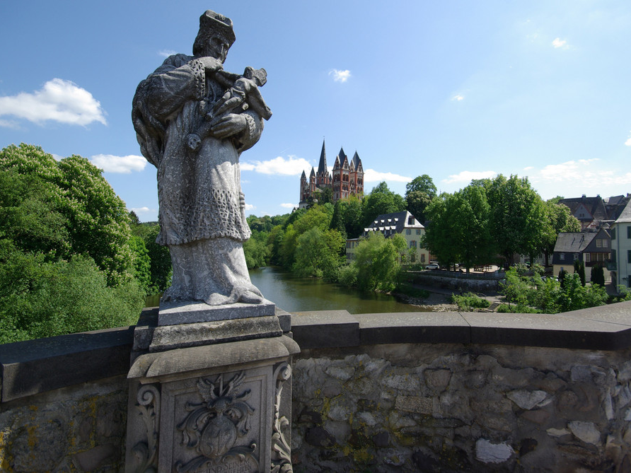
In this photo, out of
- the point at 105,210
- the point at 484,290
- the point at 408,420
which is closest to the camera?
the point at 408,420

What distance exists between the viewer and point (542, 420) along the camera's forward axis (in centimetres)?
251

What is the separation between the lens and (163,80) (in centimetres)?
235

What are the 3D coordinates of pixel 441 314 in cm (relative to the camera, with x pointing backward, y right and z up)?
(-305, 103, -65)

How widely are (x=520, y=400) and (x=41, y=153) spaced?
20.9 m

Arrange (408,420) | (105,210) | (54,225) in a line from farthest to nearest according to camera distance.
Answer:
(105,210) → (54,225) → (408,420)

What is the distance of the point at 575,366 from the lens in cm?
251

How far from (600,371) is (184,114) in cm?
326

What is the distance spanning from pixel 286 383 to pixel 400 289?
3439 centimetres

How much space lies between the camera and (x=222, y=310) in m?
2.12

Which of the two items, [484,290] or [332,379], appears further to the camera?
[484,290]

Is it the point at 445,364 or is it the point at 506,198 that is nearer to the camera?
the point at 445,364

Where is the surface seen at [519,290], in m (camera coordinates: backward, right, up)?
(-16.64, 9.13, -2.41)

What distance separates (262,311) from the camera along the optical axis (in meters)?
2.22

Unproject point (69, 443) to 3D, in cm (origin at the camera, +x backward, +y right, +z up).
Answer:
(-204, -134, -113)

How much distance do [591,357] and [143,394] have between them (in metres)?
2.80

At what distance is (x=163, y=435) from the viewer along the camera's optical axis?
75.4 inches

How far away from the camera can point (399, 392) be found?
267 centimetres

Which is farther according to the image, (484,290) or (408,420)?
(484,290)

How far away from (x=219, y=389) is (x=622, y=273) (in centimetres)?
3747

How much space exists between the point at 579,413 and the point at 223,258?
2.57m

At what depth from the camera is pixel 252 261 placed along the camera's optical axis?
171ft

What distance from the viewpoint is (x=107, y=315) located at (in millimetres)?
12088
